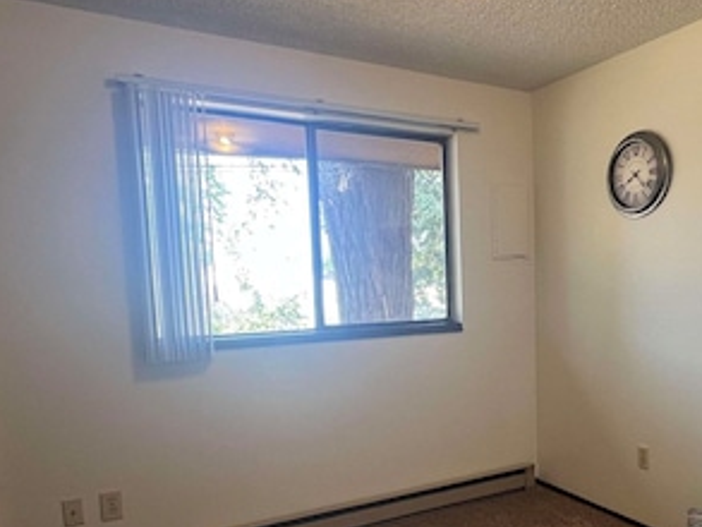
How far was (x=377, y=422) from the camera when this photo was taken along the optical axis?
326 centimetres

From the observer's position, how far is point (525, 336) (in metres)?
3.59

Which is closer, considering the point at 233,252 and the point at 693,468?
the point at 693,468

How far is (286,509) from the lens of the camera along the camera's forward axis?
3.07 metres

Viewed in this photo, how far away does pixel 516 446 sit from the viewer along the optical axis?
3548 mm

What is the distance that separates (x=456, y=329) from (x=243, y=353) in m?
1.14

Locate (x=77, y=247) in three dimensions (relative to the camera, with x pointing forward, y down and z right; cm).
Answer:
(284, -3, -104)

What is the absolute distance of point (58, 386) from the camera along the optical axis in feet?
9.13

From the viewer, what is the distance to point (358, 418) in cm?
323

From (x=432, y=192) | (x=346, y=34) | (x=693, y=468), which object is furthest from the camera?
(x=432, y=192)

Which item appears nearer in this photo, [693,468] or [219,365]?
[693,468]

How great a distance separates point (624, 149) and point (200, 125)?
1.94 metres

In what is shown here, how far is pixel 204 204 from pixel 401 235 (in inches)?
40.0

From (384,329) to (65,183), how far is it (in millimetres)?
1499

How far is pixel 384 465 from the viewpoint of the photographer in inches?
129

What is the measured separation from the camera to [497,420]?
3513 millimetres

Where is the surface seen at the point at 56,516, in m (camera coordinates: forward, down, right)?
(2.73, 1.05, -1.15)

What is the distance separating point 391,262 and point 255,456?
3.94ft

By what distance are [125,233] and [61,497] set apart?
1.10 meters

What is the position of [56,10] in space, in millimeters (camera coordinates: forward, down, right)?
(2889, -932, -1070)

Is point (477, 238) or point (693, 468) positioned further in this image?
point (477, 238)

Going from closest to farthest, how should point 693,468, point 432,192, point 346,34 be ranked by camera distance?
point 693,468 < point 346,34 < point 432,192

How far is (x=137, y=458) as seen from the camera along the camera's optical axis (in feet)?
9.37
